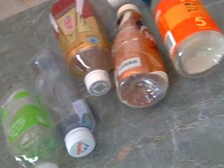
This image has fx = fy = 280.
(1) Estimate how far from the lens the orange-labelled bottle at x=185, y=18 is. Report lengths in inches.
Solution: 11.4 in
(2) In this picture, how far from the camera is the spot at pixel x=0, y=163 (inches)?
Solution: 17.0 in
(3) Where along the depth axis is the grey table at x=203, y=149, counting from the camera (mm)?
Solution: 274 mm
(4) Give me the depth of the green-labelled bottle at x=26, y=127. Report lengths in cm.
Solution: 34.5 cm
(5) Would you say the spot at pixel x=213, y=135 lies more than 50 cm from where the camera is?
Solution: No
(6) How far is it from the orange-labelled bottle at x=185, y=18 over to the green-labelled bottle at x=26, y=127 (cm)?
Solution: 22.4 cm
